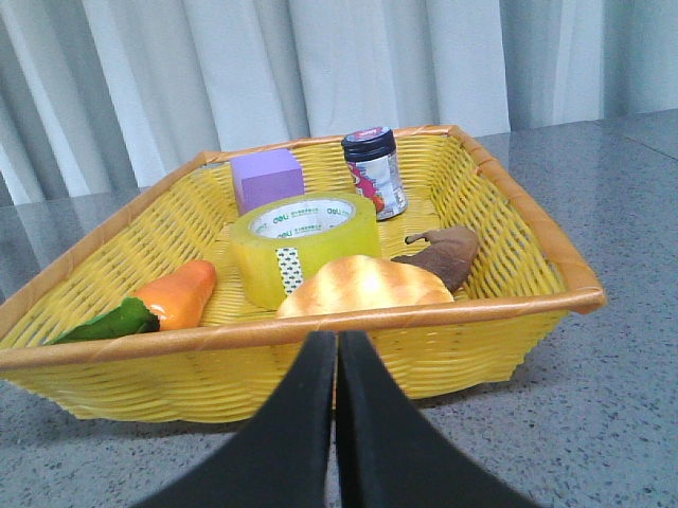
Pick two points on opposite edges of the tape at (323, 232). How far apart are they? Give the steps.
True size ≈ 10.9 cm
Edge pixels: (240, 271), (372, 204)
Size in the image = sqrt((372 - 240)^2 + (271 - 204)^2) = 148 px
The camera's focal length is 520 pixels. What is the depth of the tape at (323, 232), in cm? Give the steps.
Distance = focal length * true size / size in the image = 520 * 10.9 / 148 = 38.3 cm
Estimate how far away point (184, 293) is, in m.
0.339
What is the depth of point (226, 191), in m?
0.548
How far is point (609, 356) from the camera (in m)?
0.283
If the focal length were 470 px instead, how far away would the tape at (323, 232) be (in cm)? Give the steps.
Distance = focal length * true size / size in the image = 470 * 10.9 / 148 = 34.6 cm
